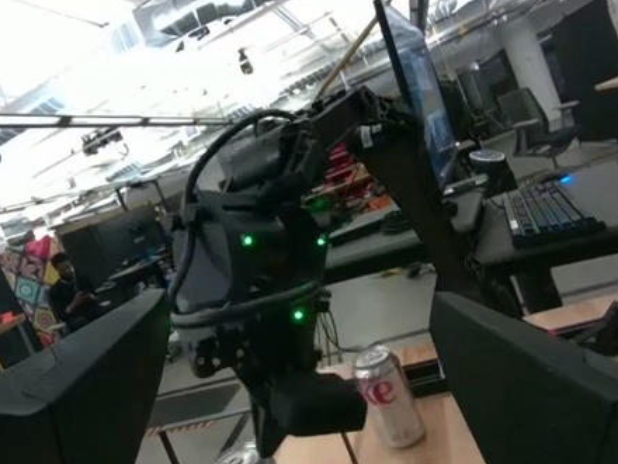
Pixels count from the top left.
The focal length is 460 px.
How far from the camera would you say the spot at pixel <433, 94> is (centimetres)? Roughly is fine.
Somewhere near 128 centimetres.
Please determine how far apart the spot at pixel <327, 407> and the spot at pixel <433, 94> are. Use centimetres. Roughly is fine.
Roughly 114 centimetres.
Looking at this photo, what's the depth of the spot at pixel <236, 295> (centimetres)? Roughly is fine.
30 centimetres, roughly.
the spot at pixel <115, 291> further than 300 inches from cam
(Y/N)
N
